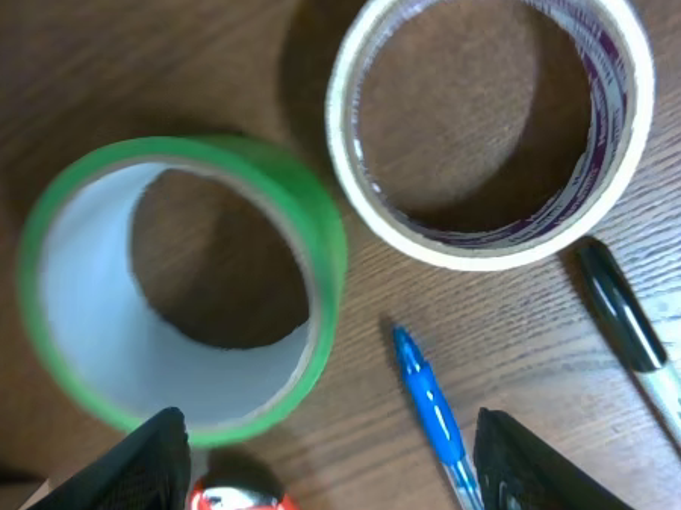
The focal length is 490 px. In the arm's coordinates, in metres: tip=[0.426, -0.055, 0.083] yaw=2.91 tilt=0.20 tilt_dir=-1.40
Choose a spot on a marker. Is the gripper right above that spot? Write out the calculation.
Marker: at (619, 309)
Going straight down, the gripper lands at: (355, 290)
Error right in the image ≈ 0.090 m
Error up in the image ≈ -0.001 m
Image right, in the arm's axes = (cos(yaw), sin(yaw)) = (cos(2.91), sin(2.91)) = (-0.973, 0.230)
Image up, in the arm's axes = (-sin(yaw), cos(yaw)) = (-0.230, -0.973)
Move = error right · image right + error up · image up = 0.090 · (-0.973, 0.230) + (-0.001) · (-0.230, -0.973) = (-0.087, 0.022) m
New position = tip + move = (0.426, -0.055) + (-0.087, 0.022) = (0.339, -0.033) m
Length of the move = √((-0.087)² + 0.022²) = 0.090 m
Lined up (within 0.02 m)? 0.090 ≥ 0.02, so no
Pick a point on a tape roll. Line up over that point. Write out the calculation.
Tape roll: at (586, 5)
Going straight down, the gripper lands at: (355, 290)
Error right in the image ≈ 0.062 m
Error up in the image ≈ 0.091 m
Image right, in the arm's axes = (cos(yaw), sin(yaw)) = (cos(2.91), sin(2.91)) = (-0.973, 0.230)
Image up, in the arm's axes = (-sin(yaw), cos(yaw)) = (-0.230, -0.973)
Move = error right · image right + error up · image up = 0.062 · (-0.973, 0.230) + 0.091 · (-0.230, -0.973) = (-0.081, -0.074) m
New position = tip + move = (0.426, -0.055) + (-0.081, -0.074) = (0.345, -0.129) m
Length of the move = √((-0.081)² + (-0.074)²) = 0.110 m
Already lined up (within 0.02 m)? 0.110 ≥ 0.02, so no
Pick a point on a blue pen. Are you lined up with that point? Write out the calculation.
Blue pen: at (438, 421)
Going straight down, the gripper lands at: (355, 290)
Error right in the image ≈ 0.032 m
Error up in the image ≈ -0.047 m
Image right, in the arm's axes = (cos(yaw), sin(yaw)) = (cos(2.91), sin(2.91)) = (-0.973, 0.230)
Image up, in the arm's axes = (-sin(yaw), cos(yaw)) = (-0.230, -0.973)
Move = error right · image right + error up · image up = 0.032 · (-0.973, 0.230) + (-0.047) · (-0.230, -0.973) = (-0.020, 0.053) m
New position = tip + move = (0.426, -0.055) + (-0.020, 0.053) = (0.406, -0.002) m
Length of the move = √((-0.020)² + 0.053²) = 0.057 m
Lined up (within 0.02 m)? 0.057 ≥ 0.02, so no
